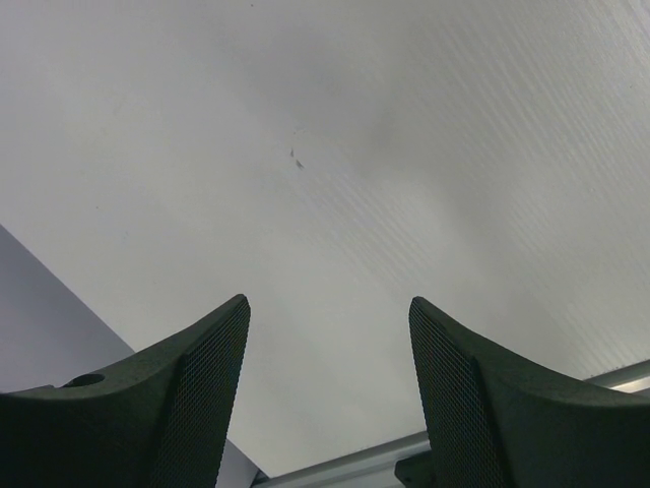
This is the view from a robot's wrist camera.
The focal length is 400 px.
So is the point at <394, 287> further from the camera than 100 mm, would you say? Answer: Yes
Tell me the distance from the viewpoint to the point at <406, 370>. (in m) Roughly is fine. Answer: 0.31 m
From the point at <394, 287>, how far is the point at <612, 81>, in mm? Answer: 166 mm
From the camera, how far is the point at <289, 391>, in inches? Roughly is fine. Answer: 14 in
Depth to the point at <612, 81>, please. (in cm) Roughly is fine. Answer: 19 cm
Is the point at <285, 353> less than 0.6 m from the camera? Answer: Yes
